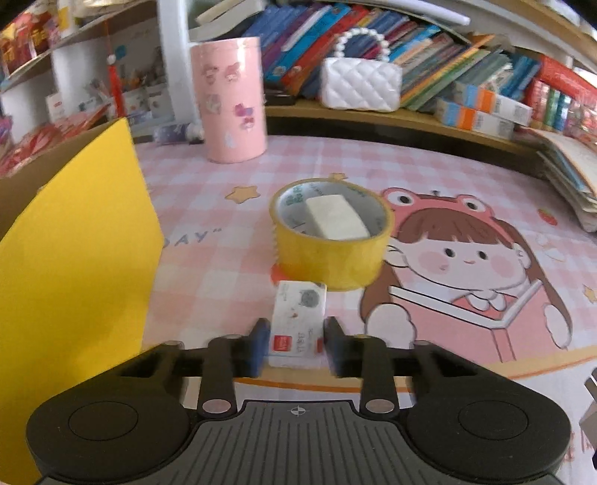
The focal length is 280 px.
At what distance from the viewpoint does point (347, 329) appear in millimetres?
171

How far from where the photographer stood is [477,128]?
14.56 inches

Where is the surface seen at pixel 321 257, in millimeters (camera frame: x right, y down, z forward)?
(14, 0, 178)

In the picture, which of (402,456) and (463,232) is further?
(463,232)

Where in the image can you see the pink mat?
[429,175]

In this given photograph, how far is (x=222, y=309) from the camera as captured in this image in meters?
0.18

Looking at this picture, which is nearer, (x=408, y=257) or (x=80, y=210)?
(x=80, y=210)

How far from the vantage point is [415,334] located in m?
0.17

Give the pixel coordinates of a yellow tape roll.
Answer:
(330, 243)

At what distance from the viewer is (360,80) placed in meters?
0.35

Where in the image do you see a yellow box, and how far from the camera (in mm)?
(75,239), 101 mm

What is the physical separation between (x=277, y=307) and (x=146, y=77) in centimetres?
72.2

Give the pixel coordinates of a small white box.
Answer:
(297, 323)

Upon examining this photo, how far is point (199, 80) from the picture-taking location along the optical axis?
0.27 metres

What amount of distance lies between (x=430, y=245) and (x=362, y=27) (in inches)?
15.25

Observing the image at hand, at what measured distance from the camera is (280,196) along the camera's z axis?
20.5 cm

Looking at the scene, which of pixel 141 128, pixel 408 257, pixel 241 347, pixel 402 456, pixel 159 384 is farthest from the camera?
pixel 141 128

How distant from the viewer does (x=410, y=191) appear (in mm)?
292

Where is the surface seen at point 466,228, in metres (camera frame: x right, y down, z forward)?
(0.169, -0.030, 0.246)

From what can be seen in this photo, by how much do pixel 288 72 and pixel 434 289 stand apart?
428mm

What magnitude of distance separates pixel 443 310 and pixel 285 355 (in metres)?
0.12
